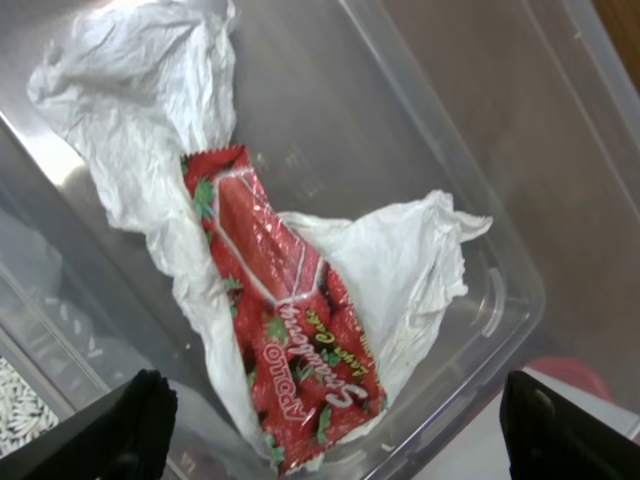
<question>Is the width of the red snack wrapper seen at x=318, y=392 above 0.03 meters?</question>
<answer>yes</answer>
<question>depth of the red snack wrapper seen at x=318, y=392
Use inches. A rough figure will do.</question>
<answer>roughly 7 inches</answer>
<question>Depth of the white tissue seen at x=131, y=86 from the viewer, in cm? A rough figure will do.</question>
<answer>roughly 17 centimeters</answer>
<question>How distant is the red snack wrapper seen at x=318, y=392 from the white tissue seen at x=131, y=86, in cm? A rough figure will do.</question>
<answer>roughly 14 centimeters</answer>
